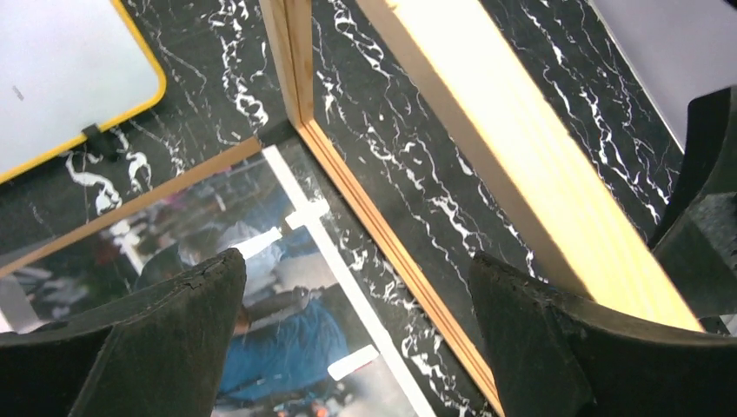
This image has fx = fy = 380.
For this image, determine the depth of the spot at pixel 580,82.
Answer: The image puts the spot at pixel 580,82 at a depth of 543 millimetres.
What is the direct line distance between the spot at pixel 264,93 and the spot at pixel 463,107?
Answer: The 3D distance between the spot at pixel 264,93 and the spot at pixel 463,107 comes to 358 millimetres.
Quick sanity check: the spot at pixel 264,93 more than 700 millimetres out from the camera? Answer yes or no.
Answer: no
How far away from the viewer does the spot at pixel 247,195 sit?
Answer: The spot at pixel 247,195 appears at a camera distance of 392 millimetres.
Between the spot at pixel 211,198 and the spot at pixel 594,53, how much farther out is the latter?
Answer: In this image, the spot at pixel 594,53 is behind the spot at pixel 211,198 by roughly 177 millimetres.
